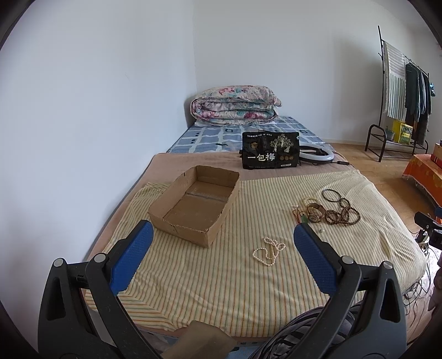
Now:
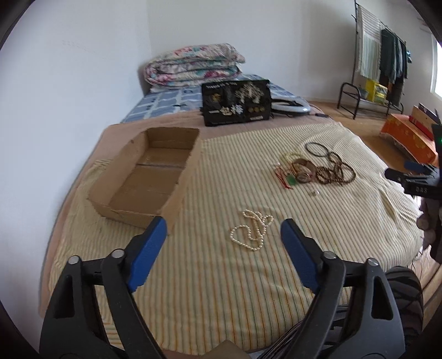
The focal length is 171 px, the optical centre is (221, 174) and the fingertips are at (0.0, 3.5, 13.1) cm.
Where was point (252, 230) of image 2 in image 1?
[269, 252]
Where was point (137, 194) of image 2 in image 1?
[186, 216]
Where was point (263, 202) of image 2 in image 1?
[280, 233]
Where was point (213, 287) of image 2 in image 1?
[234, 286]
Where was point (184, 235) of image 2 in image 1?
[219, 250]
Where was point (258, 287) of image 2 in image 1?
[266, 290]
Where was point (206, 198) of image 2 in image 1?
[238, 226]
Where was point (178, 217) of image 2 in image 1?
[216, 236]
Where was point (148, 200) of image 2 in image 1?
[196, 222]
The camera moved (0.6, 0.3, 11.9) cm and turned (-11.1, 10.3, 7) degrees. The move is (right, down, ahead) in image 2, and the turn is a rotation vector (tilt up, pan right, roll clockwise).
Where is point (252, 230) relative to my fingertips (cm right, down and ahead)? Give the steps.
Match in image 1: (269, 252)
Lens distortion: too large to triangulate
Depth ≈ 26.5 cm
Right of the camera ≈ 5.1 cm
Down from the camera ≈ 9.2 cm
Offset = (right, down, depth) - fingertips = (5.1, 9.2, 26.5) - (0.0, 3.5, 13.1) = (5.1, 5.7, 13.4) cm
Is that point where the fingertips would close? no
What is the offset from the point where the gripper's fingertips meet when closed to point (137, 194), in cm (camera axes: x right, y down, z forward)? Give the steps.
Match in image 1: (186, 216)
Lens distortion: too large to triangulate
Depth ≈ 32.4 cm
Right of the camera ≈ -17.5 cm
Down from the camera ≈ 4.3 cm
Offset = (right, down, depth) - fingertips = (-17.5, 4.3, 32.4) - (0.0, 3.5, 13.1) = (-17.5, 0.8, 19.3) cm
Is that point where the fingertips would close? no
